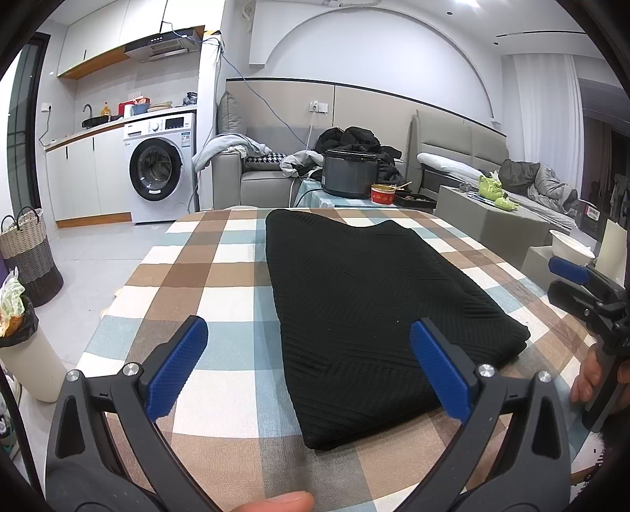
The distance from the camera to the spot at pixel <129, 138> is 161.4 cm.
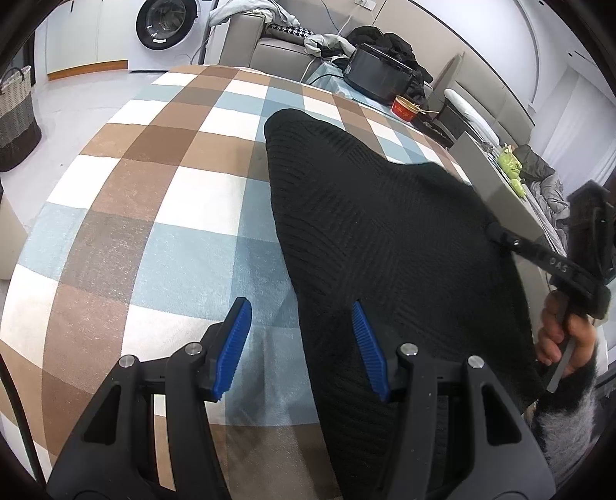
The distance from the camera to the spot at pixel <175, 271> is 15.5 cm.
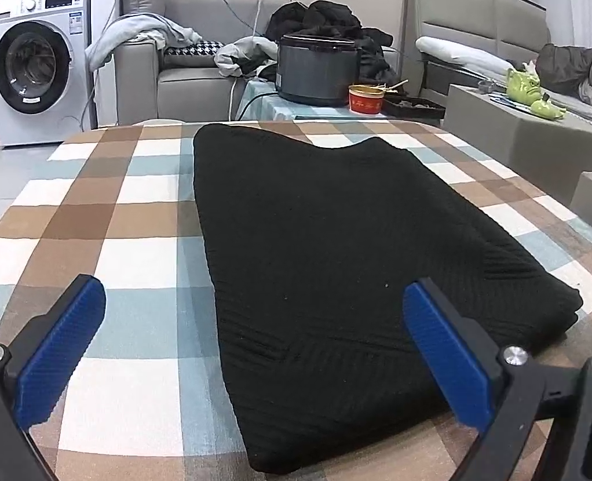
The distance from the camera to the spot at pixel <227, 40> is 241.2 cm.
